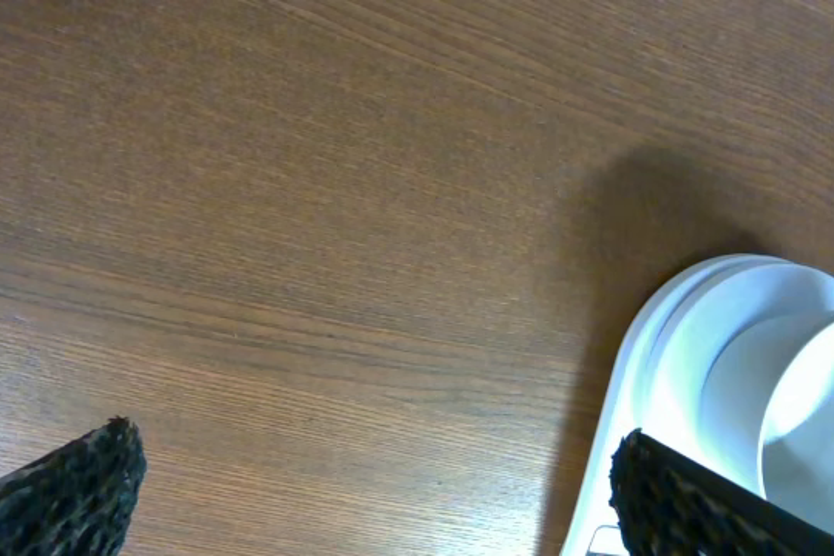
Centering the tool tip on the scale near x=737, y=291 calls for a sideways translation of 17.8 centimetres right.
The depth of the scale near x=737, y=291 is 25.3 centimetres.
